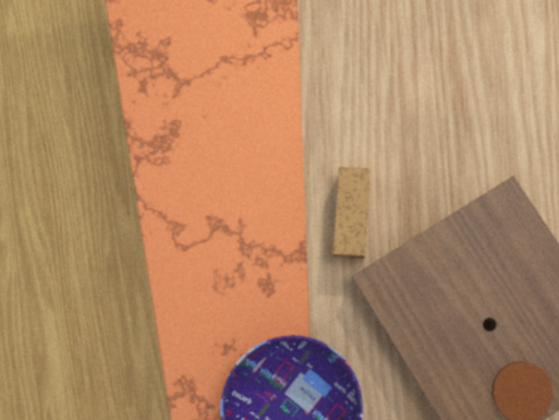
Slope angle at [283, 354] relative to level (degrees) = 43
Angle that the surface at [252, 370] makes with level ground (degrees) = 50
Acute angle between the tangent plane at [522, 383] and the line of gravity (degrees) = 90
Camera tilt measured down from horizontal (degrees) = 81
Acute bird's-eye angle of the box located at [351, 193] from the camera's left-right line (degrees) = 86
